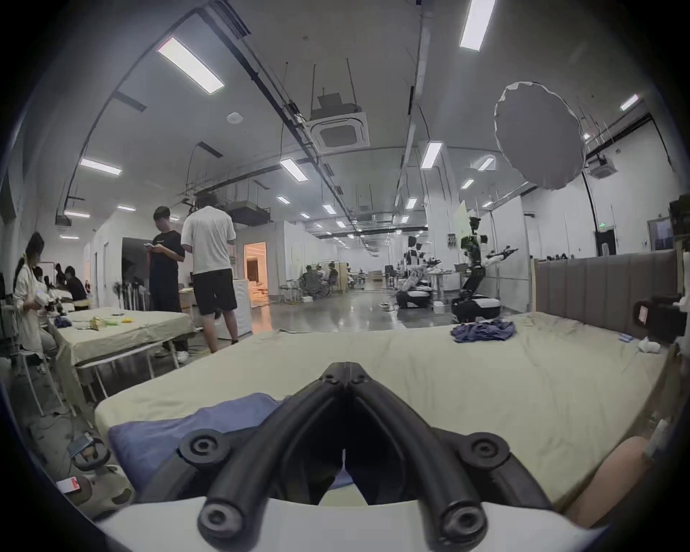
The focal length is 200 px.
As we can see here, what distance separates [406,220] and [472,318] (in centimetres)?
714.4

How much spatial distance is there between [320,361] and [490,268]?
3966 mm

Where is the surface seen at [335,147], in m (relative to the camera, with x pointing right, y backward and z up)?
(-0.196, -3.466, 2.536)

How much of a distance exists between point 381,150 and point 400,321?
611.7 centimetres

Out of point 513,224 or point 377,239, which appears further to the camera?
point 377,239

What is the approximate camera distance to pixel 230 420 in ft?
1.151

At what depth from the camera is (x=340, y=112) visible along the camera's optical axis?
2619 mm

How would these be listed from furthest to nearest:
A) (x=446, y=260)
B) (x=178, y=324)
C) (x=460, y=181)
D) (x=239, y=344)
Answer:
(x=460, y=181), (x=446, y=260), (x=178, y=324), (x=239, y=344)

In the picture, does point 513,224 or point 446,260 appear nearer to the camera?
point 513,224

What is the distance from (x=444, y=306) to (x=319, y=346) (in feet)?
10.661

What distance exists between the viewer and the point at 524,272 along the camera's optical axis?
7.371ft

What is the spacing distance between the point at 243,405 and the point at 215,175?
8856 mm

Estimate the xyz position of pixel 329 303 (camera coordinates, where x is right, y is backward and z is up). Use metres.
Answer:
(-0.481, -6.168, -0.804)

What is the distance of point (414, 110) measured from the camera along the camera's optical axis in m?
3.366

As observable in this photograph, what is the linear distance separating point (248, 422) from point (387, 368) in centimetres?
49.3

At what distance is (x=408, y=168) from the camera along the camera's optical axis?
6954 mm

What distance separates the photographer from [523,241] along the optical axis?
2198 mm

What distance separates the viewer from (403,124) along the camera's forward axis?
4.955m

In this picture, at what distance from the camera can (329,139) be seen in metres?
3.197

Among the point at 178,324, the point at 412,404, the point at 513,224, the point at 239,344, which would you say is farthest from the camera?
the point at 513,224

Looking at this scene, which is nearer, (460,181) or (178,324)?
(178,324)

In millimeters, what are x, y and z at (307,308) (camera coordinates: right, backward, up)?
(-1018, -5458, -867)

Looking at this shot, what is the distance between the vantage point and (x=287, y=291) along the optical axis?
7.090 m
